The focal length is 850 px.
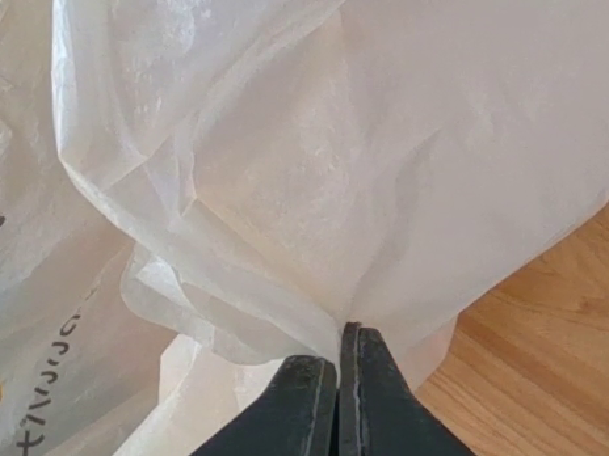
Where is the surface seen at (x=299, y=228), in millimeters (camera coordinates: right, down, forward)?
(0, 0, 132)

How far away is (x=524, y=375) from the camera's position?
35.7cm

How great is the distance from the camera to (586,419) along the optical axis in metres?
0.340

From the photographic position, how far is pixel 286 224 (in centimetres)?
13.2

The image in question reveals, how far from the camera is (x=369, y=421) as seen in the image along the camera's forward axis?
96 mm

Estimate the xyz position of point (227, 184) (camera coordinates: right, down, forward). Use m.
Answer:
(-0.012, -0.007, 0.131)

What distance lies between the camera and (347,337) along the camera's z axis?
0.440 feet

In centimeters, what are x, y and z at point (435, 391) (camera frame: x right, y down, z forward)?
(5.9, 7.3, 37.6)

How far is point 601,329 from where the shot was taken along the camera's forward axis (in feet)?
1.132

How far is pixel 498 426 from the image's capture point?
358 millimetres

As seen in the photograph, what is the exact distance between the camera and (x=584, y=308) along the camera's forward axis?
13.81 inches

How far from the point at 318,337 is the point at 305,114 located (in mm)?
34

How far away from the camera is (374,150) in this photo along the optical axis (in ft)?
0.436
